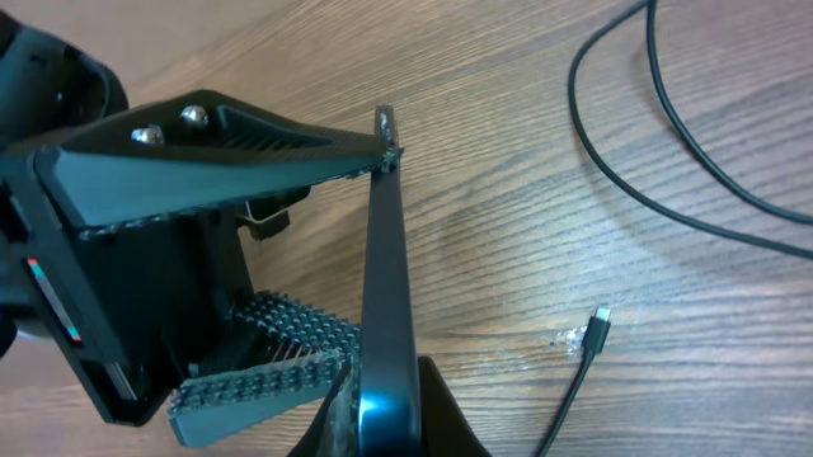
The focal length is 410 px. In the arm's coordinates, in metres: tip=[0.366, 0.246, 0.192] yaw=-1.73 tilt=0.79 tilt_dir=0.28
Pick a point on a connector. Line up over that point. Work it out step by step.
Connector: at (597, 330)
Spot straight below the gripper: (522, 354)
Offset right in the picture ≈ 0.047 m
Offset up in the picture ≈ 0.016 m
Picture right, in the arm's axes = (cos(yaw), sin(yaw)) = (cos(-1.73), sin(-1.73)) = (-0.159, -0.987)
Picture up, in the arm's axes = (-sin(yaw), cos(yaw)) = (0.987, -0.159)
Move = offset right · picture right + offset up · picture up = 0.047 · (-0.159, -0.987) + 0.016 · (0.987, -0.159) = (0.008, -0.049) m
Target = tip + move = (0.366, 0.246) + (0.008, -0.049) = (0.374, 0.197) m
Length of the move = √(0.008² + (-0.049)²) = 0.050 m
Lined up before moving (within 0.02 m)? 0.050 ≥ 0.02, so no
